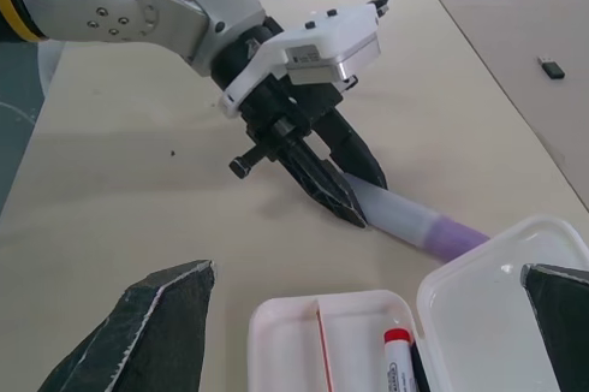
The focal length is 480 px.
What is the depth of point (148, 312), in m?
0.071
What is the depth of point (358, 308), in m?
0.269
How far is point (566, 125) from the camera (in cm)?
40.2
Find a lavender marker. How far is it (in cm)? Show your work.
Position in the image: (405, 219)
Edge pixels: (401, 238), (417, 204)
Size in pixels = √((417 − 401)² + (238 − 204)²) = 38 px
Real size ≈ 2.5 cm
Depth = focal length × real size / size in pixels = 480 × 2.5 / 38 = 31.6 cm
